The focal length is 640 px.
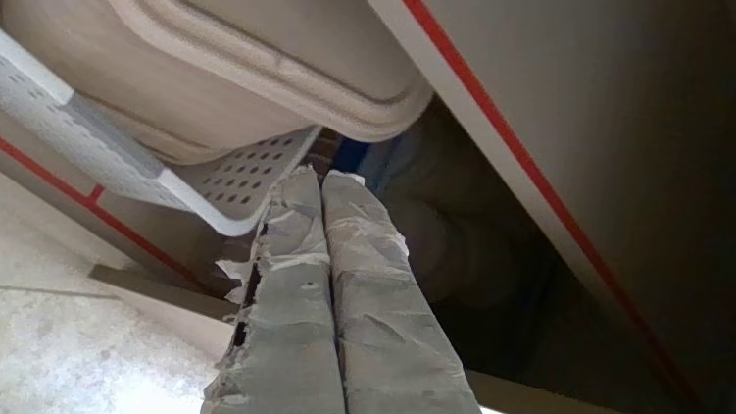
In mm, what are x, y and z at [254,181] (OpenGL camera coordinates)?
(-92, 21, -501)

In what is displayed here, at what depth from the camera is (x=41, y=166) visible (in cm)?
53.5

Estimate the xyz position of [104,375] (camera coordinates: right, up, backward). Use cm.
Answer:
(-29.5, -18.8, -66.6)

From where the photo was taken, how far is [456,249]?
64.9cm

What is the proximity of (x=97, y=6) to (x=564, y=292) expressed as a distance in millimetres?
581

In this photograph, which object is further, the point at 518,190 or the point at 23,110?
the point at 23,110

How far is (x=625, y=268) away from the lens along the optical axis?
0.432 meters

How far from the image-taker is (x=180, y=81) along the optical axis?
0.376 metres

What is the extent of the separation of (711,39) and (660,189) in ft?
0.426

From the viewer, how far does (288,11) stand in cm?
33.0

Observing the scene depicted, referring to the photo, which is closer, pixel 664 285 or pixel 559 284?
pixel 664 285

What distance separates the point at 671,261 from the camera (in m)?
0.488

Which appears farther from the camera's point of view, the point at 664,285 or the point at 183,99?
the point at 664,285

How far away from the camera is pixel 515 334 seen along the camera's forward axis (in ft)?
2.318

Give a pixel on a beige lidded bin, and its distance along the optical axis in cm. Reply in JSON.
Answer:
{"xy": [187, 39], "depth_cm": 29.6}

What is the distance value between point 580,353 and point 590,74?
38.4cm

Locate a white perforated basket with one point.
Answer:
[99, 146]

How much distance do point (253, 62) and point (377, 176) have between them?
0.241 m

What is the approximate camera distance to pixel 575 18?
1.183ft
